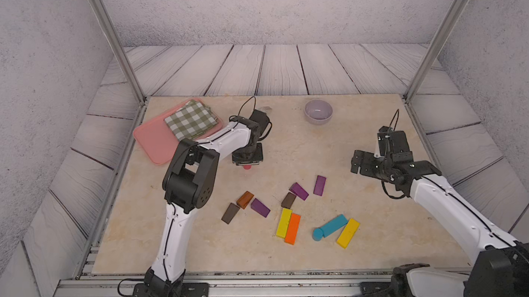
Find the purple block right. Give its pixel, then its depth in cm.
(319, 189), 94.9 cm
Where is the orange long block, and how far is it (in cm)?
(295, 220), 88.5 cm
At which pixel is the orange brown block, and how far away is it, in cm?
(244, 201), 91.8 cm
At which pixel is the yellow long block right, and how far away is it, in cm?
(347, 233), 85.1 cm
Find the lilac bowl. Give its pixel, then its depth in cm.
(318, 112), 113.9 cm
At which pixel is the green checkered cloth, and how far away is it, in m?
(193, 117), 1.157 m
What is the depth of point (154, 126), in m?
1.14
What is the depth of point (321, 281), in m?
0.78
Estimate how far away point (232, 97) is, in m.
1.25
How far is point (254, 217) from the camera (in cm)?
89.8
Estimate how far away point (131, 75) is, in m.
1.16
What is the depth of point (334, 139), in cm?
109.8
